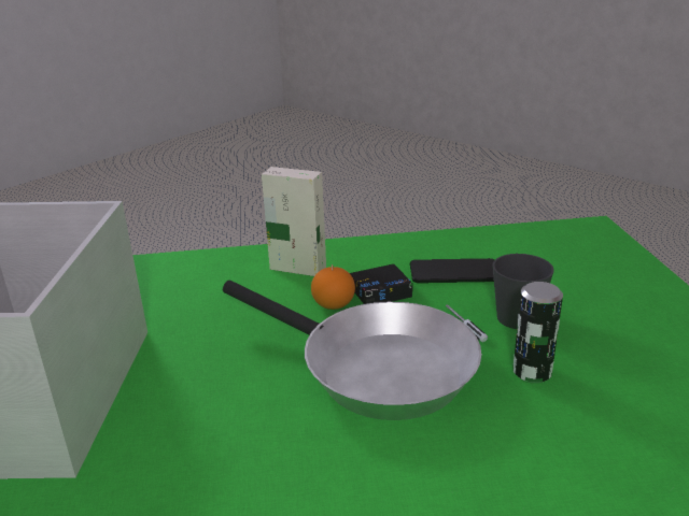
Between the can seen at x=537, y=331 and the phone seen at x=452, y=270, the nearer to the camera turns out to be the can.
The phone seen at x=452, y=270 and the box seen at x=381, y=284 sit about 15.2 cm from each other.
In camera coordinates, the box seen at x=381, y=284 has a depth of 111.0 cm.
Looking at point x=59, y=404 and point x=622, y=321, the one further back is point x=622, y=321.
Along the camera's viewing axis, point x=81, y=226 is 96.6 cm out.
The distance from the camera to point x=453, y=307 is 109.2 cm.
The distance of point x=453, y=307 from the can seen at x=537, y=331 is about 23.3 cm.
The direct distance between point x=81, y=226 and point x=59, y=404 works out to 30.2 cm.
